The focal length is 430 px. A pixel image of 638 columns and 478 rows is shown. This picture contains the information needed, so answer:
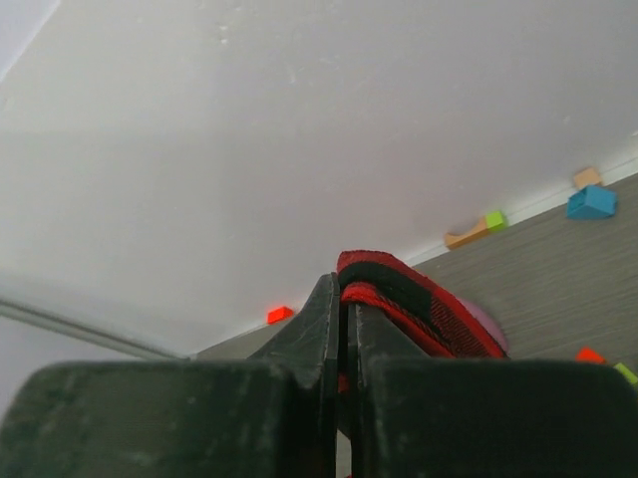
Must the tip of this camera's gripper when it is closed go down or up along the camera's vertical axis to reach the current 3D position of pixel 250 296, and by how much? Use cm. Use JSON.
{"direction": "down", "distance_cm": 9.7}

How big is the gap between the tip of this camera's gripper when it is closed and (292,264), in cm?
63.9

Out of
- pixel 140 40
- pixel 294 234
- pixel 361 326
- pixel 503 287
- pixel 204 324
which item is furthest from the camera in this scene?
pixel 204 324

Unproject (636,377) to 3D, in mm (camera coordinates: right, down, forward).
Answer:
(348, 153, 441)

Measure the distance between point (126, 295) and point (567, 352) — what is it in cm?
78.2

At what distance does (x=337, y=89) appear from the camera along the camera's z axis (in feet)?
1.652

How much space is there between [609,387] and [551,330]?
22.73 inches

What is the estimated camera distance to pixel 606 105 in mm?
506

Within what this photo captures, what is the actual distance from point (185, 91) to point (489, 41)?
0.345 m

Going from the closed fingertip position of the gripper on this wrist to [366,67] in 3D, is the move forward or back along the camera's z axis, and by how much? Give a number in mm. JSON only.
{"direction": "forward", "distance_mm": 332}

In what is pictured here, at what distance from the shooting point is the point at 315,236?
0.722 metres

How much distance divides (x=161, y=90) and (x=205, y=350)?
2.356 feet

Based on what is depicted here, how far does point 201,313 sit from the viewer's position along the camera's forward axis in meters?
0.933

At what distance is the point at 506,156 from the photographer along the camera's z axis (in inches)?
22.74

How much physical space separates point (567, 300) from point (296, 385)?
0.589 m

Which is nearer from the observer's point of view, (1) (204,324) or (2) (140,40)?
(2) (140,40)

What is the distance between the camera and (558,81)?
1.591 feet

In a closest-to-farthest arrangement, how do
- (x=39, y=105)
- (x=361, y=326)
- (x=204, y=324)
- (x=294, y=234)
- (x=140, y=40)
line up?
(x=361, y=326) < (x=140, y=40) < (x=39, y=105) < (x=294, y=234) < (x=204, y=324)

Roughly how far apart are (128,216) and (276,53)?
370 mm

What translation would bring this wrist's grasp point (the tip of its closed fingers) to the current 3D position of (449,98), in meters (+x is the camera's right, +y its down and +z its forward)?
(0.148, -0.188, 0.359)

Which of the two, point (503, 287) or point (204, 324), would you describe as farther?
point (204, 324)

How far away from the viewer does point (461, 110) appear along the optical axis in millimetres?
521

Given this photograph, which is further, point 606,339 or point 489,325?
point 489,325

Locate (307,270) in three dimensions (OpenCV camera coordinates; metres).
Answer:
(-0.019, 0.058, 0.800)

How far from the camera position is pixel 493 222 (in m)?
0.658

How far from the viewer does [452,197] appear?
2.112 ft

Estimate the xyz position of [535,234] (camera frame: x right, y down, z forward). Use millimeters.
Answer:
(318, -7, 605)
